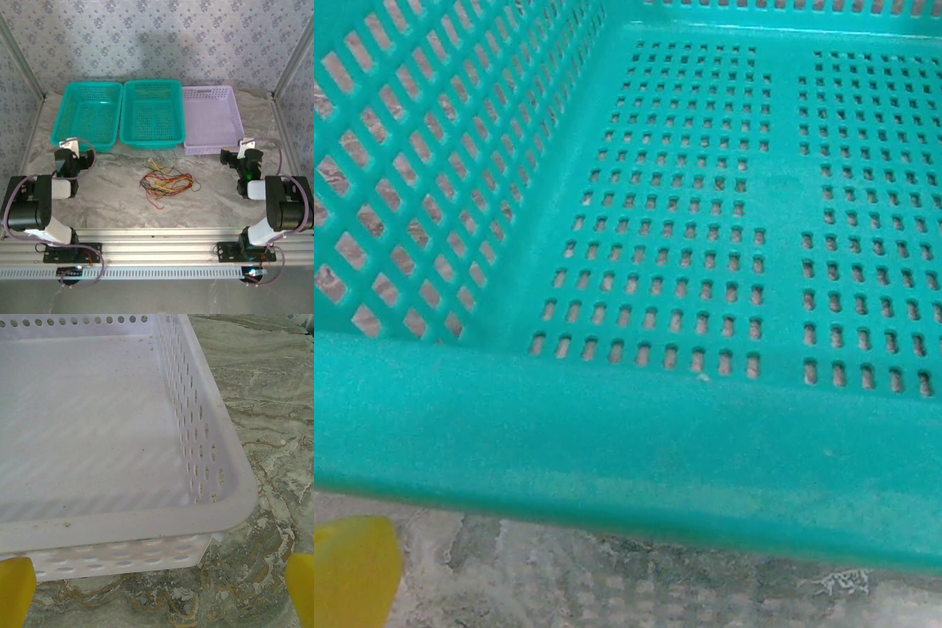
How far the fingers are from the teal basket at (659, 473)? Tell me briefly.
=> Around 4.0 centimeters to the teal basket at (659, 473).
